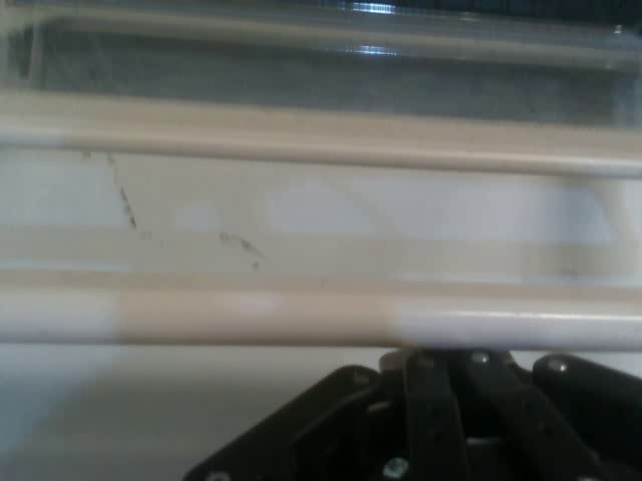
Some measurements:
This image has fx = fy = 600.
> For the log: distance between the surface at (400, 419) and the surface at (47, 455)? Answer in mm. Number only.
222
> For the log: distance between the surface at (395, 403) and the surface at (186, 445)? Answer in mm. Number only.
195
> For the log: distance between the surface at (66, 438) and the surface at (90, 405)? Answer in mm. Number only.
18
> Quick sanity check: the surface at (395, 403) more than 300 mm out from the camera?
No.
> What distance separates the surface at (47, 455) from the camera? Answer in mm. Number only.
285
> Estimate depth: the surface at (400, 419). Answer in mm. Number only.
128
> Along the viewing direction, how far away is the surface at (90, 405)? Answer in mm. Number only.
295
